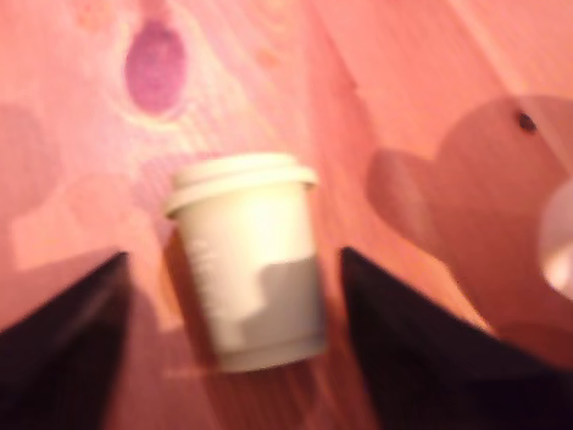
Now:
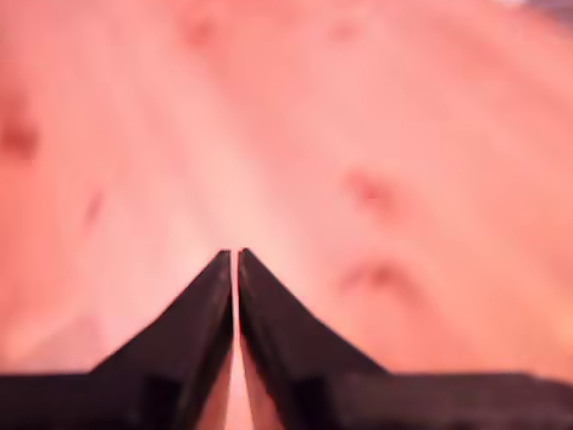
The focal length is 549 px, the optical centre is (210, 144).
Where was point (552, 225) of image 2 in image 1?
out of view
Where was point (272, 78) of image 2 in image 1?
out of view
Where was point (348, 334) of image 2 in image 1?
out of view
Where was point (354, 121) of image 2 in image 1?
out of view
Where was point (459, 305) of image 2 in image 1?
out of view
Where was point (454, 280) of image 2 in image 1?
out of view
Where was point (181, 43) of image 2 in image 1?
out of view
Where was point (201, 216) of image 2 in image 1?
out of view
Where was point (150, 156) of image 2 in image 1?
out of view
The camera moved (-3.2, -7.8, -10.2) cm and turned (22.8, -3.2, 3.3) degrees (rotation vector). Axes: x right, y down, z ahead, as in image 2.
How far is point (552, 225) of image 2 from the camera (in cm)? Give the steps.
In image 1: out of view, so can't triangulate
Depth by eye ≈ 35.2 cm
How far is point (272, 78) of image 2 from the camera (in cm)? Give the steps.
In image 1: out of view, so can't triangulate
Depth by eye ≈ 48.1 cm
